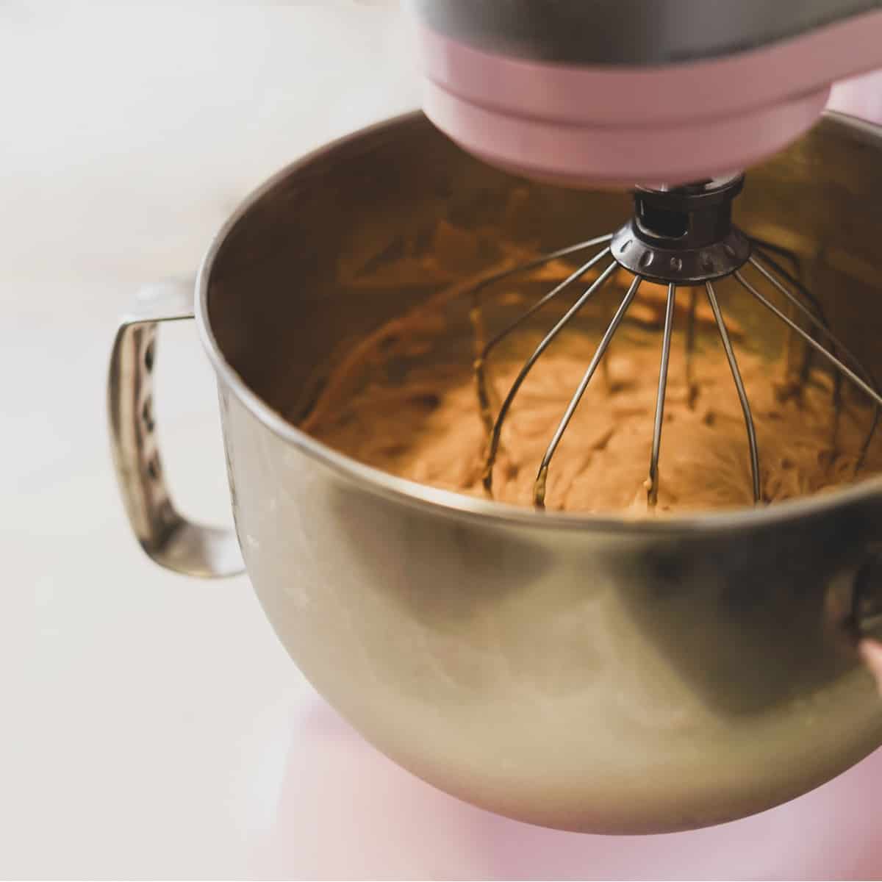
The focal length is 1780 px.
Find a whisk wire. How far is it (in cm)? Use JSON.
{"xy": [581, 392], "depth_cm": 41.1}
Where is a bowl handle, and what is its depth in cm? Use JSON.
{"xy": [145, 445], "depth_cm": 45.6}
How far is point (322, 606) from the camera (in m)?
0.381
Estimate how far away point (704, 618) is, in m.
0.346
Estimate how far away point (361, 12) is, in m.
0.671
